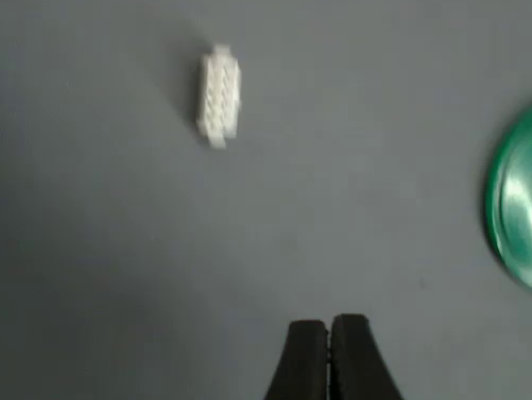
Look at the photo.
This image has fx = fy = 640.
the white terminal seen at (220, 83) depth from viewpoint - 231 millimeters
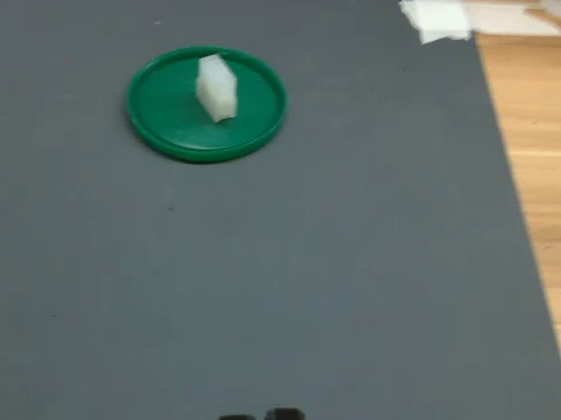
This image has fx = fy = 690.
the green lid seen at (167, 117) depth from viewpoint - 378 millimeters
